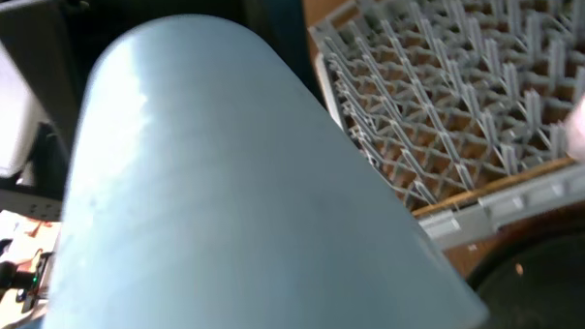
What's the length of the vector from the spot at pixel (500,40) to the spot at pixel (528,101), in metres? 0.149 m.
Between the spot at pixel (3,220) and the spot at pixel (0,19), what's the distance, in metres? 1.766 m.
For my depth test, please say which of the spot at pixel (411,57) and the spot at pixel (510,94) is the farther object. The spot at pixel (411,57).
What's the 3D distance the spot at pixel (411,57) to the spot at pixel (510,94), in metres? 0.184 m.
